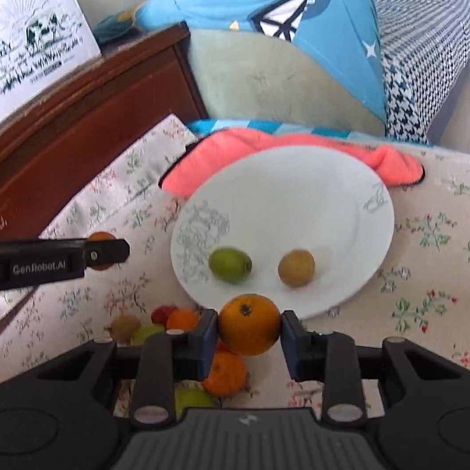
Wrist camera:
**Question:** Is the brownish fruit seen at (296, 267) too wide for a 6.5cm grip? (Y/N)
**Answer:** N

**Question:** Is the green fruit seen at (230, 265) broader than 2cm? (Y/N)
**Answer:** Y

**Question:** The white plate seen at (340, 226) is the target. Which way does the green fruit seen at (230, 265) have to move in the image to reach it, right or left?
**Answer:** Right

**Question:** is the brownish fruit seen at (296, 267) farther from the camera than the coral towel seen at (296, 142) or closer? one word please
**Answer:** Closer

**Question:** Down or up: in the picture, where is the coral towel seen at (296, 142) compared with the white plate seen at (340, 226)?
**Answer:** Up

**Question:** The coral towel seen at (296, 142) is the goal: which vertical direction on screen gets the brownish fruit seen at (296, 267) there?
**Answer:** Up

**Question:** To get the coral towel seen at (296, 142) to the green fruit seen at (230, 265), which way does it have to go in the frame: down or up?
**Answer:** Down

